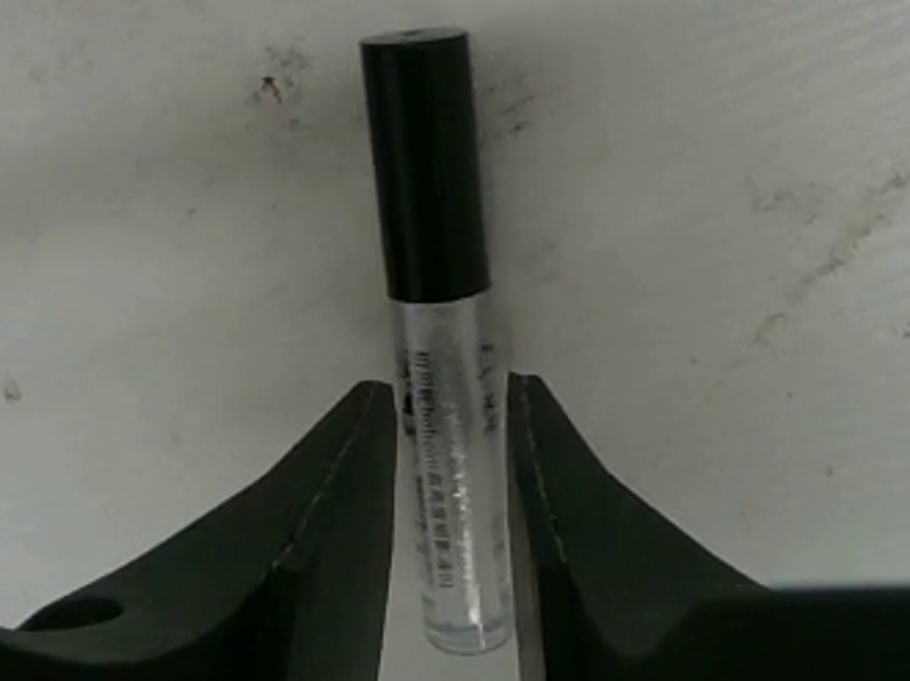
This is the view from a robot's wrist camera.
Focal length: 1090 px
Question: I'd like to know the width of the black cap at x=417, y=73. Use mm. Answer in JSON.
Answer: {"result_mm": 13}

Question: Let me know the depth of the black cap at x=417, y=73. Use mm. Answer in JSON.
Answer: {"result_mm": 130}

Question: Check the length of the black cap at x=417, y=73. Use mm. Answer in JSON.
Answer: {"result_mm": 34}

